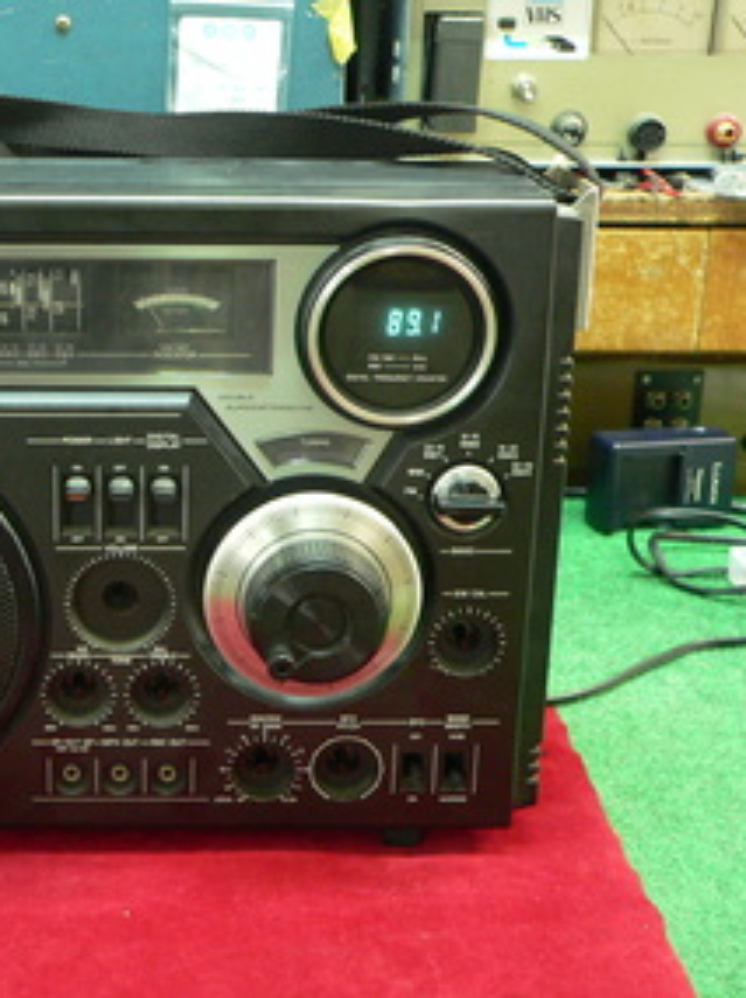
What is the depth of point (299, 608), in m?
0.62
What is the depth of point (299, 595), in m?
0.62
